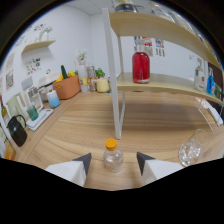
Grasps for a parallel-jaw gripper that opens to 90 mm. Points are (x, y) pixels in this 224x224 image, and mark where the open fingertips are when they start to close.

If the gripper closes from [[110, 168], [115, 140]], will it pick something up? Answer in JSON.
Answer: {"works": true}

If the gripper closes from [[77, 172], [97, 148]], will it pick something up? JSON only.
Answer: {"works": false, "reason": "misses"}

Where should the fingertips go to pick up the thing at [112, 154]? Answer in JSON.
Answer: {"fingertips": [[93, 149], [132, 156]]}

